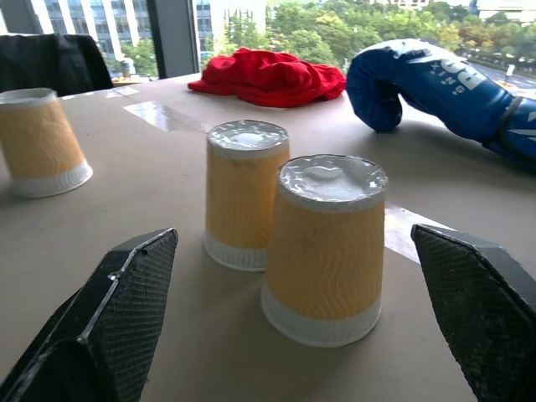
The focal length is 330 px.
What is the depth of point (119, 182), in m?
0.32
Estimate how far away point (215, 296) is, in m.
0.20
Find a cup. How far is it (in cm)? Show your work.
Location: (321, 295)
Edge pixels: (317, 346), (330, 155)
Size in the image = √((330 - 317)² + (346 - 155)²) = 191 px
Real size ≈ 9.8 cm
Distance from the camera = focal length · real size / size in the image = 330 · 9.8 / 191 = 16.9 cm
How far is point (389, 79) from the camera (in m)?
0.37
